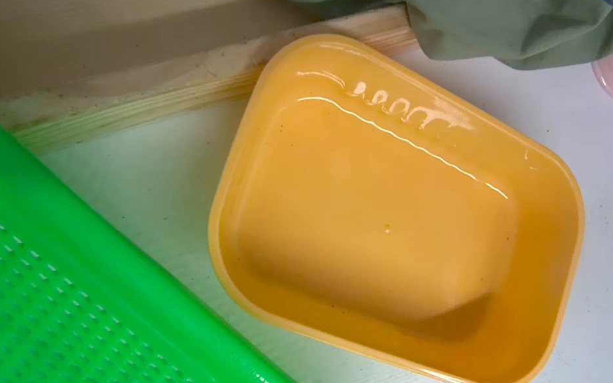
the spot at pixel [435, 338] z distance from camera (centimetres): 32.5
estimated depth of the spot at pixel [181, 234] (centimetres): 30.4
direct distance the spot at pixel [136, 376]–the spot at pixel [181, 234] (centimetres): 8.9
